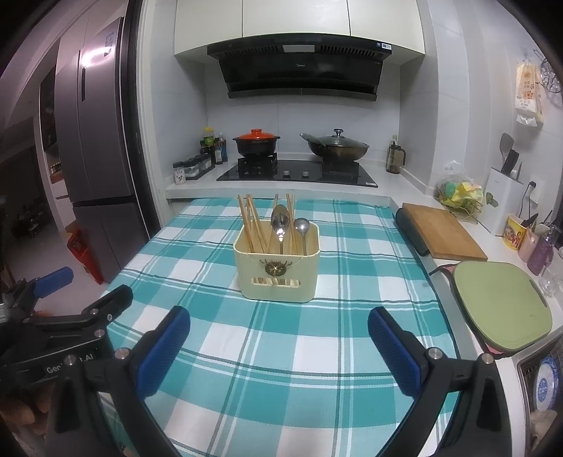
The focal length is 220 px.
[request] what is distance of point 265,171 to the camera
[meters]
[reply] 1.041 m
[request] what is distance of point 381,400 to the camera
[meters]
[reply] 0.246 m
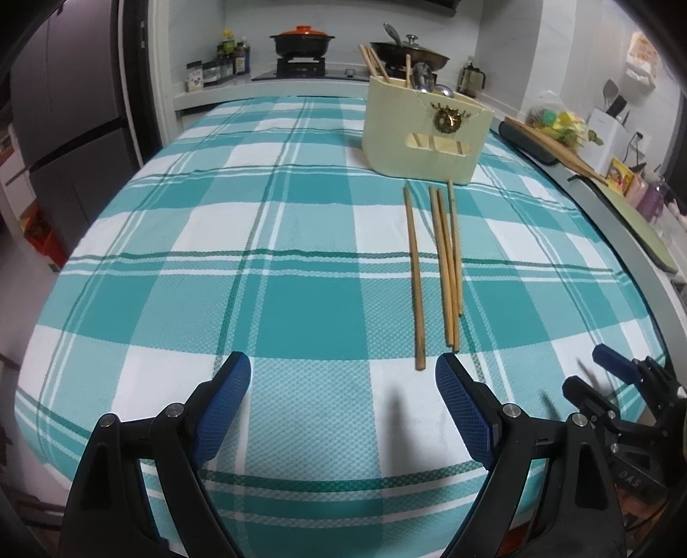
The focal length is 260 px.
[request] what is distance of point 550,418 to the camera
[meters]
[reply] 0.131 m
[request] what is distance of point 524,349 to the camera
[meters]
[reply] 0.174 m
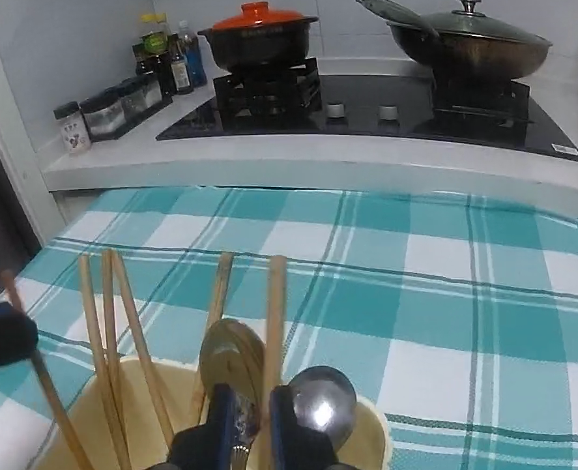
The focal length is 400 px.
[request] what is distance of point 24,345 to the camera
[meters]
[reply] 0.111 m
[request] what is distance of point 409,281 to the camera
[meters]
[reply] 0.407 m
